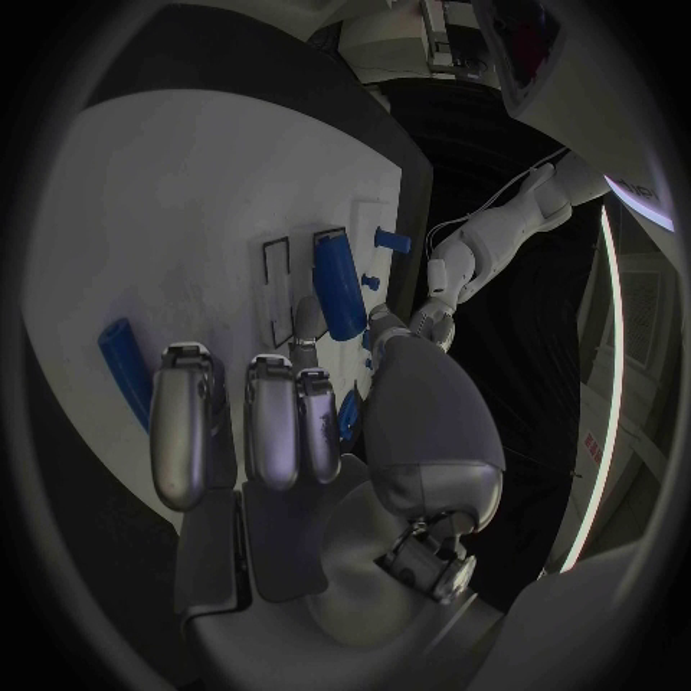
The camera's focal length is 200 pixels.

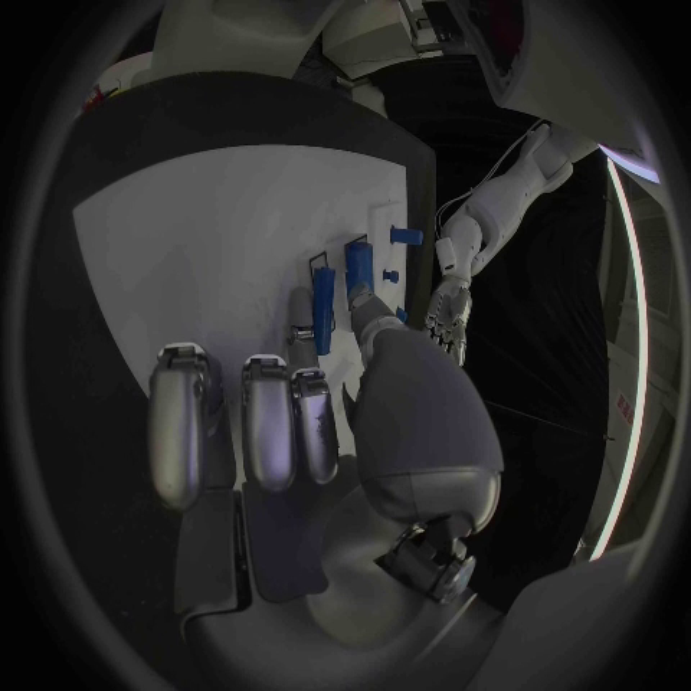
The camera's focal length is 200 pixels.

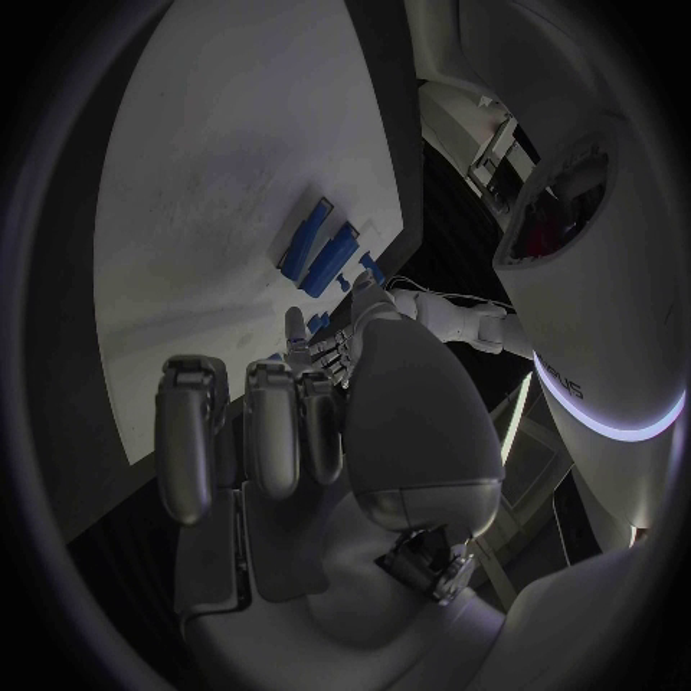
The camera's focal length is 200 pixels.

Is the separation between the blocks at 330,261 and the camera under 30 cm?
Yep.

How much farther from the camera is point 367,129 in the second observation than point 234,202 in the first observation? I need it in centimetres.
9

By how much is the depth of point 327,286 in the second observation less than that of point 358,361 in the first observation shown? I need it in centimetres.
17

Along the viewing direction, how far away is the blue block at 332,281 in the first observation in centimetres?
12

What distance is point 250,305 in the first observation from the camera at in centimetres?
11

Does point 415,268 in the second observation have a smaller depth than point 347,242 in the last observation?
Nope.

